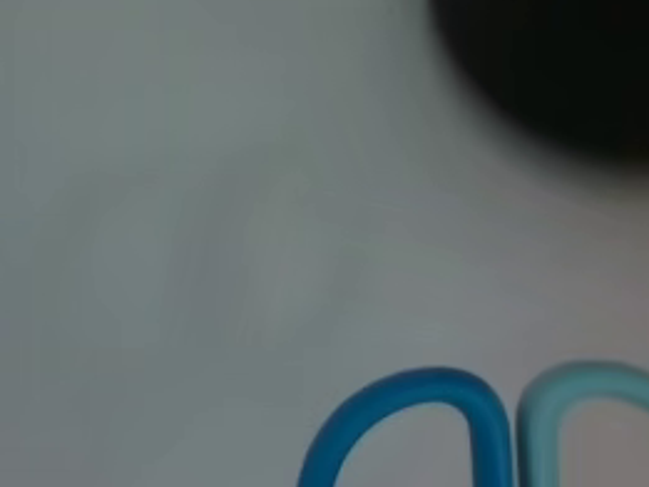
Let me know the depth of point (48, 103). 29.4 cm.
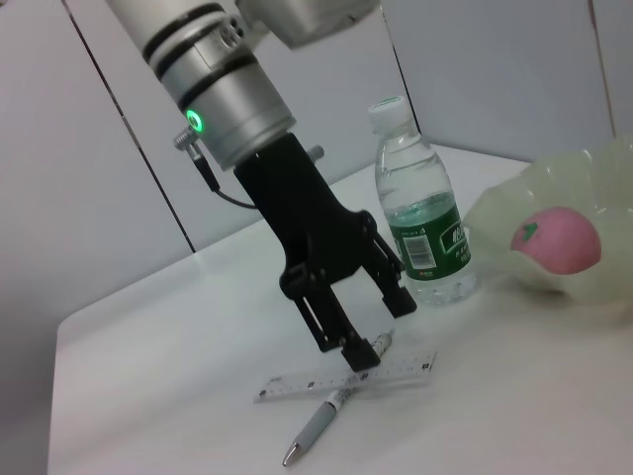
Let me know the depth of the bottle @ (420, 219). 48.3 cm.
